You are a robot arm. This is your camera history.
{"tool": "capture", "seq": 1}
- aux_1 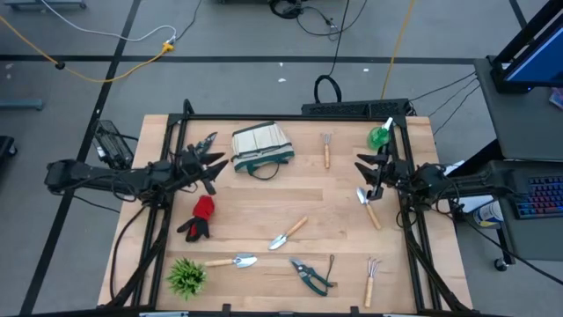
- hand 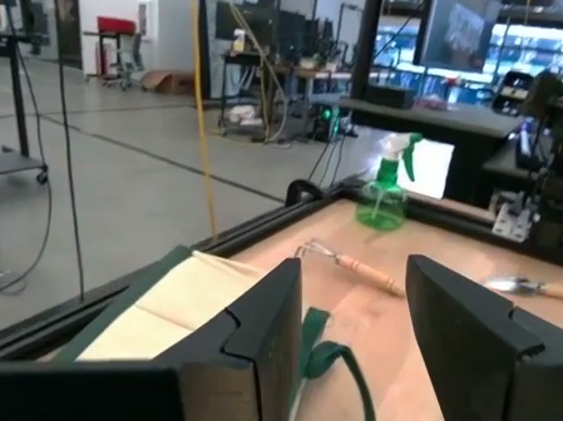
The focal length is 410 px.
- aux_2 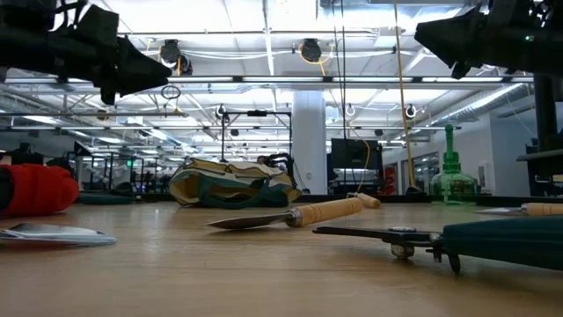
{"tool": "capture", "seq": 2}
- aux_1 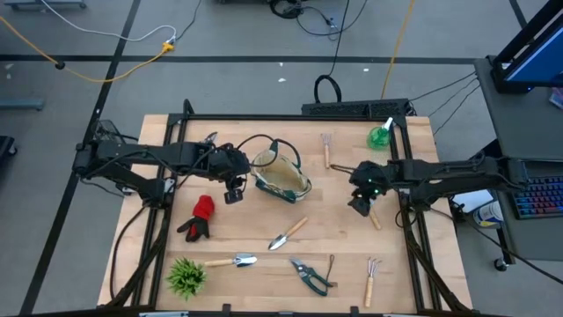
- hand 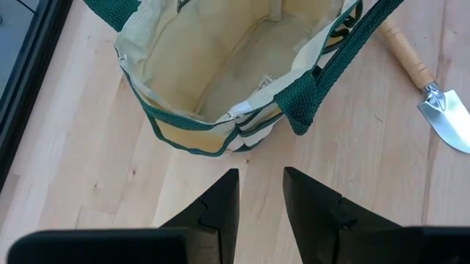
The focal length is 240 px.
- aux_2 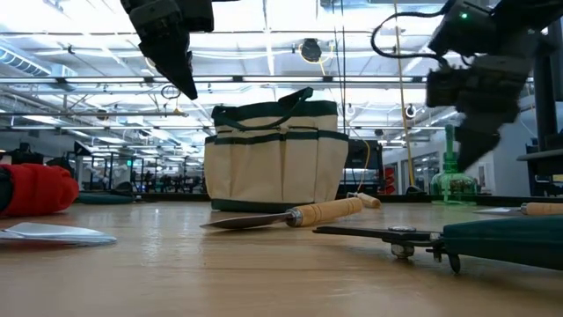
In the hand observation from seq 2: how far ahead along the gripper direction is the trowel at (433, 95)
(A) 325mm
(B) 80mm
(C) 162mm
C
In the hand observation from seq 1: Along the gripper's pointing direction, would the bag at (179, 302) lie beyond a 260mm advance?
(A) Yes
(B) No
B
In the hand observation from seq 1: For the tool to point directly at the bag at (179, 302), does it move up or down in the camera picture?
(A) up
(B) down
B
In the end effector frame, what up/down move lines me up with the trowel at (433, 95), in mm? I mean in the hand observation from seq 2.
Up by 7mm.
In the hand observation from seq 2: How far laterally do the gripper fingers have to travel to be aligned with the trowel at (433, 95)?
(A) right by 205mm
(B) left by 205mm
A
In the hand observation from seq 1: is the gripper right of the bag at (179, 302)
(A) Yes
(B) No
A
